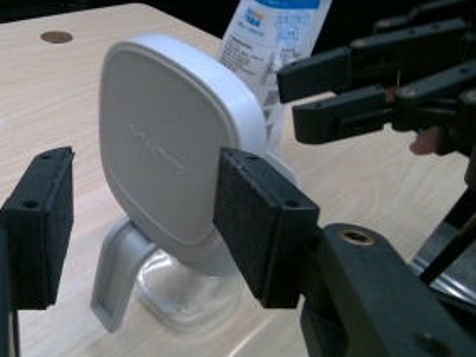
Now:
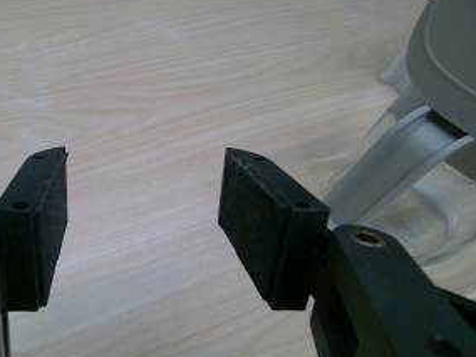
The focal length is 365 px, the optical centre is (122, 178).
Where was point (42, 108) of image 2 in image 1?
out of view
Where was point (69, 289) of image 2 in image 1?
out of view
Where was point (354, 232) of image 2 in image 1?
on the gripper
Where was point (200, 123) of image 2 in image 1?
hidden
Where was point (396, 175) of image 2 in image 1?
[122, 276]
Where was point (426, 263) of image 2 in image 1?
[208, 322]
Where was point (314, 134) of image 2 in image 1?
[122, 210]
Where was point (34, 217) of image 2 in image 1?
on the gripper
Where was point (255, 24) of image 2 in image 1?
[80, 102]
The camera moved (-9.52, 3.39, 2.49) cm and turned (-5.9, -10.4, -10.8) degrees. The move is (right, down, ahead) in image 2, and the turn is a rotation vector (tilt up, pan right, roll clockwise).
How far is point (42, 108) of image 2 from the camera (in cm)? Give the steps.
In image 1: out of view, so can't triangulate
Estimated depth ≈ 26.8 cm
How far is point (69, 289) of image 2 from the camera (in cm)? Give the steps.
In image 1: out of view, so can't triangulate
Estimated depth ≈ 18.3 cm
